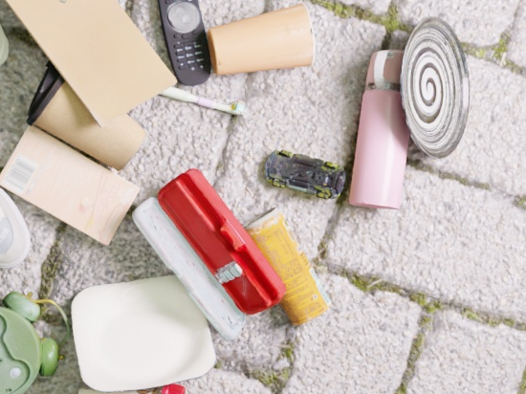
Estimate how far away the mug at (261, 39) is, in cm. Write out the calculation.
Edge pixels: (210, 51), (313, 35)
True span across the view ≈ 13.1 cm
Apparent span = sqrt((313 - 210)^2 + (51 - 35)^2) = 104 px
Focal length ≈ 880 px
Distance from the camera = focal length * true span / apparent span = 880 * 13.1 / 104 = 110.8 cm
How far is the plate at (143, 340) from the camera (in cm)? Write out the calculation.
Edge pixels: (74, 346), (209, 326)
True span across the view ≈ 16.7 cm
Apparent span = sqrt((209 - 74)^2 + (346 - 326)^2) = 136 px
Distance from the camera = focal length * true span / apparent span = 880 * 16.7 / 136 = 108.1 cm
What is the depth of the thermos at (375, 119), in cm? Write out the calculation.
Edge pixels: (394, 49), (374, 208)
True span across the view ≈ 20.4 cm
Apparent span = sqrt((394 - 374)^2 + (208 - 49)^2) = 160 px
Distance from the camera = focal length * true span / apparent span = 880 * 20.4 / 160 = 112.2 cm
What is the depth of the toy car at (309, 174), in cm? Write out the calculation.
Edge pixels: (264, 164), (344, 184)
True span across the view ≈ 10.7 cm
Apparent span = sqrt((344 - 264)^2 + (184 - 164)^2) = 82 px
Distance from the camera = focal length * true span / apparent span = 880 * 10.7 / 82 = 114.8 cm
